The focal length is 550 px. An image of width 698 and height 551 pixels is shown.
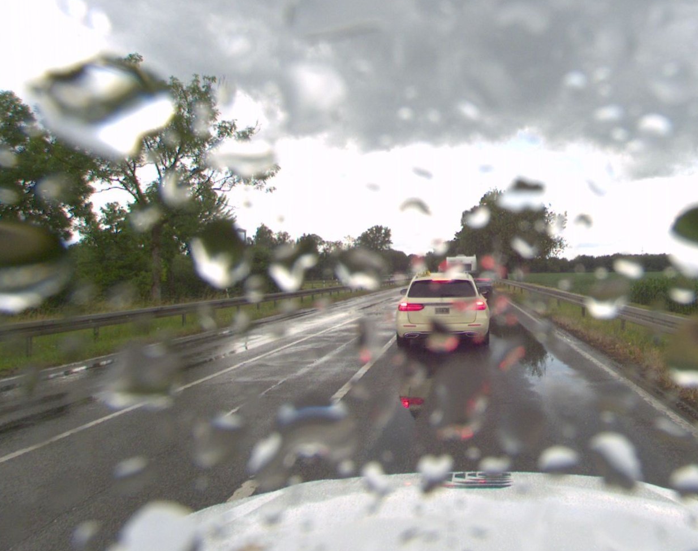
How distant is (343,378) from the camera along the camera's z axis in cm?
821

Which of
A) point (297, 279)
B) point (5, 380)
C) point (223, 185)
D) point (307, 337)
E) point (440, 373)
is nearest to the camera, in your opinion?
point (440, 373)

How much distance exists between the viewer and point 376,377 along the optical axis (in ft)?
26.0

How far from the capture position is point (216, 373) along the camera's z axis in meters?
9.10

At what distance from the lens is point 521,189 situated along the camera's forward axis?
200ft

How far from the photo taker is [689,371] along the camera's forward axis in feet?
20.7

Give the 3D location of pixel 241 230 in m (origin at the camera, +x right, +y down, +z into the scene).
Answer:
(-6.24, -2.80, 36.42)

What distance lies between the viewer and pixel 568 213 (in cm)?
5657

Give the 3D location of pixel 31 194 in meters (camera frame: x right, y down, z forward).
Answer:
(-14.73, -3.92, 30.10)

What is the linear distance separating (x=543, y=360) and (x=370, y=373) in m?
2.96

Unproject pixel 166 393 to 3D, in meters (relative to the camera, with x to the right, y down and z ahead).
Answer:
(-2.24, 1.50, 7.77)

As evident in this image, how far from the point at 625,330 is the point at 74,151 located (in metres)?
22.7

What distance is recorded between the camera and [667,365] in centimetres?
709

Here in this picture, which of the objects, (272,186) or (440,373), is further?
(272,186)

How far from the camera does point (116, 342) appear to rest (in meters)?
13.7

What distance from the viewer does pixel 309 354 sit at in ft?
35.2

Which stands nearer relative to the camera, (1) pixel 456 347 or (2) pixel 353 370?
(2) pixel 353 370

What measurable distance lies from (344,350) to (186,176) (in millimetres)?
16519

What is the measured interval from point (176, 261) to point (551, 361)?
5025cm

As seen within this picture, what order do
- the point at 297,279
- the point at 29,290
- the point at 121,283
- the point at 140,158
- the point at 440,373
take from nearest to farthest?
the point at 440,373
the point at 140,158
the point at 29,290
the point at 121,283
the point at 297,279

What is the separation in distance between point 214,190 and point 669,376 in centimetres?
2451

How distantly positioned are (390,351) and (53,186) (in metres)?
26.2

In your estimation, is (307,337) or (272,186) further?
(272,186)
